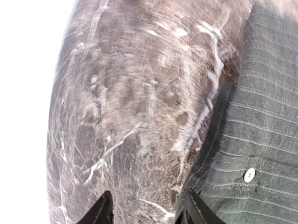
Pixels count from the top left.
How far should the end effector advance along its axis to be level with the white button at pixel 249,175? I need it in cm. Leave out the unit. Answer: 0.8
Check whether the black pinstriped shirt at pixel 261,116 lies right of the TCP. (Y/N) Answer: Y
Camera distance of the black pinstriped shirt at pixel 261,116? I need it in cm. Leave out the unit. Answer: 9.4
